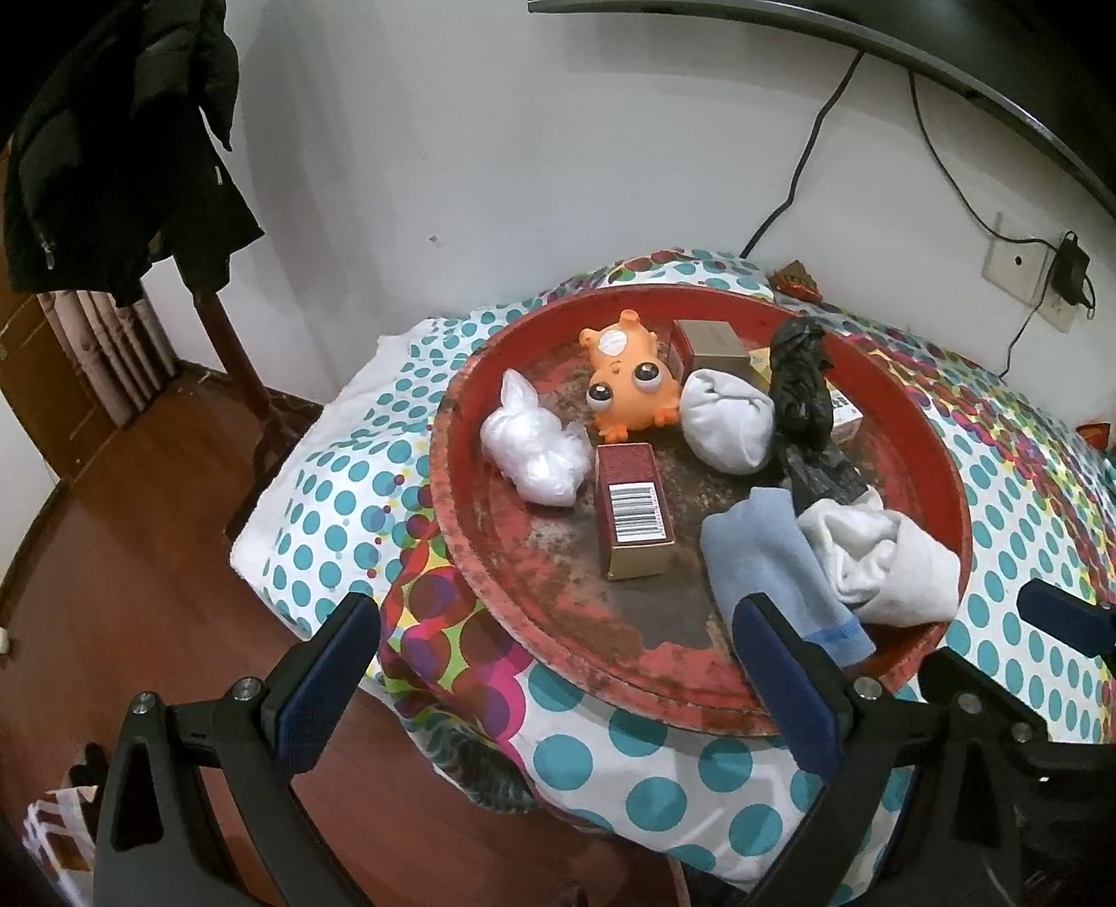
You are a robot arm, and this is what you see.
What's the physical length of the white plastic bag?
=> 61 millimetres.
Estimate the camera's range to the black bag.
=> 190 millimetres.
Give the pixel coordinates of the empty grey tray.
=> Not found.
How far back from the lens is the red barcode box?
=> 190 millimetres.
